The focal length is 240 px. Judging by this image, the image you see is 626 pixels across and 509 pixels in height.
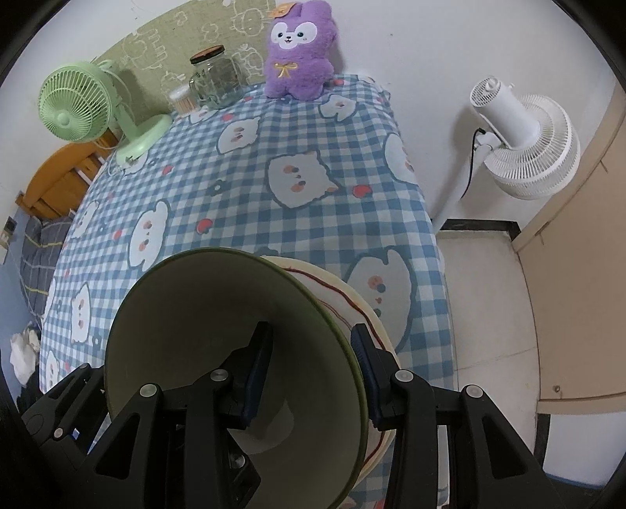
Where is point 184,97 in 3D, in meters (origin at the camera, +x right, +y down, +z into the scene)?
(-0.274, -0.370, 0.369)

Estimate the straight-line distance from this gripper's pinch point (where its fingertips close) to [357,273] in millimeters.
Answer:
107

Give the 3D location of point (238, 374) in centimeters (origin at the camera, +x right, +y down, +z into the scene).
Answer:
(-2.6, 3.8, 7.7)

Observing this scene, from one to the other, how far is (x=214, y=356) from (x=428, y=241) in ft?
0.718

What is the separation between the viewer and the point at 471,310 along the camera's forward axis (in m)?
0.857

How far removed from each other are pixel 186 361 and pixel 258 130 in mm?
348

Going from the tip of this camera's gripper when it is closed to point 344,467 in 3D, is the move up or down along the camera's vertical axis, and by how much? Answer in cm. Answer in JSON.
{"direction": "down", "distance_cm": 3.2}

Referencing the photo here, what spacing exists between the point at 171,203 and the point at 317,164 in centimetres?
21.4

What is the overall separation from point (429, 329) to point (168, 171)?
1.429 ft

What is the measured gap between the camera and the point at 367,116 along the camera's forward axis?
0.311 metres

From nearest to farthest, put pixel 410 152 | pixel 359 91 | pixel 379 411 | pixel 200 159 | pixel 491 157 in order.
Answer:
pixel 379 411 → pixel 200 159 → pixel 359 91 → pixel 491 157 → pixel 410 152

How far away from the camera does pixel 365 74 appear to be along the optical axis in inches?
15.87

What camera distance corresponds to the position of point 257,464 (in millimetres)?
102

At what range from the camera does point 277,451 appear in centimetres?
10.5

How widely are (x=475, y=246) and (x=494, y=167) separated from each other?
2.261 feet

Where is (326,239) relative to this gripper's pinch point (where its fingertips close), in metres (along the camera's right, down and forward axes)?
(0.014, -0.066, 0.111)

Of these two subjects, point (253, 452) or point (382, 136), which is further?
point (382, 136)

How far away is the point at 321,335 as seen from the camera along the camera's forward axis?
81 mm

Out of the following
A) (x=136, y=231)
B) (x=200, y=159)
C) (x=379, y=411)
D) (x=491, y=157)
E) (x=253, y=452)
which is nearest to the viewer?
(x=379, y=411)

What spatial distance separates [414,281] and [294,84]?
15.05 inches

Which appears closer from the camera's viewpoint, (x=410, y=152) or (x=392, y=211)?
(x=392, y=211)

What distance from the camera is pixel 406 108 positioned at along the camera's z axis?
0.477 metres

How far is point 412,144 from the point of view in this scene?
1.930ft

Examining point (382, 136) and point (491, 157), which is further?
point (491, 157)

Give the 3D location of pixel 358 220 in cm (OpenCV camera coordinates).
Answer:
(4.9, -5.1, 24.5)

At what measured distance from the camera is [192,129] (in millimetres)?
382

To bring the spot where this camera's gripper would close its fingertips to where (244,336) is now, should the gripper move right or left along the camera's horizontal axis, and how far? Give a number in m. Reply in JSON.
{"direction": "left", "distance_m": 0.037}
